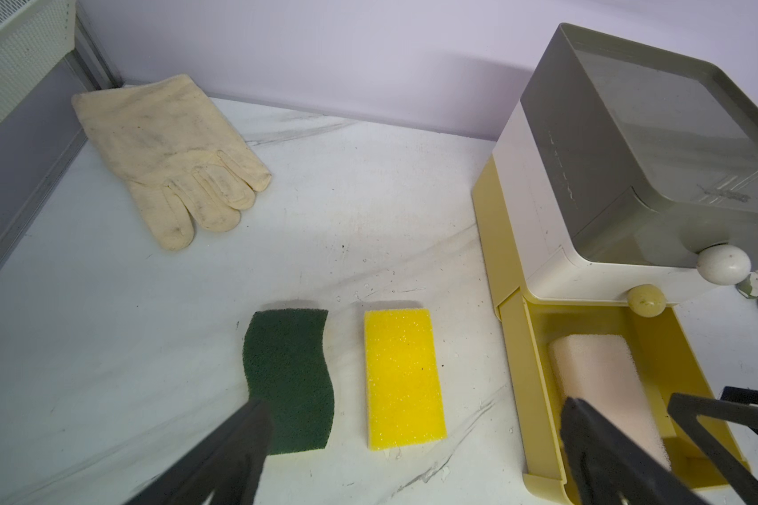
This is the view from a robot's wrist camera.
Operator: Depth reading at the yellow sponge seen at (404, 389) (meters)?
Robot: 0.278 metres
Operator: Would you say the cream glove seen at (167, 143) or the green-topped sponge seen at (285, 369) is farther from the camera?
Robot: the cream glove
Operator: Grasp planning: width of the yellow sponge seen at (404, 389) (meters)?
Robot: 0.069 metres
